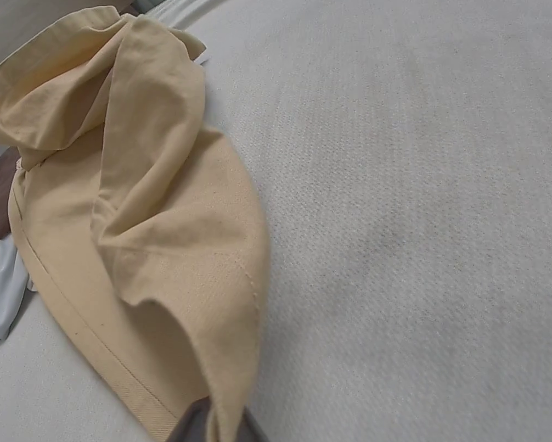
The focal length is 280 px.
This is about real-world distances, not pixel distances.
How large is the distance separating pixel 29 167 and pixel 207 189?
207 millimetres

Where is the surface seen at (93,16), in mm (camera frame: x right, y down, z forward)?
(-145, -183, 185)

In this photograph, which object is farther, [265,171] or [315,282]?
[265,171]

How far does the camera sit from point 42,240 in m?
0.162

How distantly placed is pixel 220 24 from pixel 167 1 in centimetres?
84.2

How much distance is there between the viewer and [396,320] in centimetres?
8.2

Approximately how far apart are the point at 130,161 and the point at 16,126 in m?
0.137

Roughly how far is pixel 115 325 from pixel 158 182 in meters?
0.072

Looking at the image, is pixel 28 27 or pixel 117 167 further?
pixel 28 27

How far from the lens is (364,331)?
3.30 inches

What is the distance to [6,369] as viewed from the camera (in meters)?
0.147

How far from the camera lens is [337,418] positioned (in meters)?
0.072

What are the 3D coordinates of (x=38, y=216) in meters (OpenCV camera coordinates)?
(-0.185, -0.008, 0.175)

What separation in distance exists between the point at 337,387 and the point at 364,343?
1.5cm

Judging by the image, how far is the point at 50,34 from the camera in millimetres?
164

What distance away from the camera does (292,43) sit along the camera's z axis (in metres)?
0.209

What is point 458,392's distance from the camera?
2.52 inches

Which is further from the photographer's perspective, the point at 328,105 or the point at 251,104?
the point at 251,104

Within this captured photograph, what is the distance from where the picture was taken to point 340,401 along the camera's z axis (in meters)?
0.075

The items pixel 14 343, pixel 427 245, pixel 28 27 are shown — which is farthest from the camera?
pixel 28 27

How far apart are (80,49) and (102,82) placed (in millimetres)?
48

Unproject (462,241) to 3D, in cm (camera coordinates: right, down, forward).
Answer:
(6.1, 0.5, 8.6)

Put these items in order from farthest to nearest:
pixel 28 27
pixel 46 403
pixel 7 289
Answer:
pixel 28 27
pixel 7 289
pixel 46 403
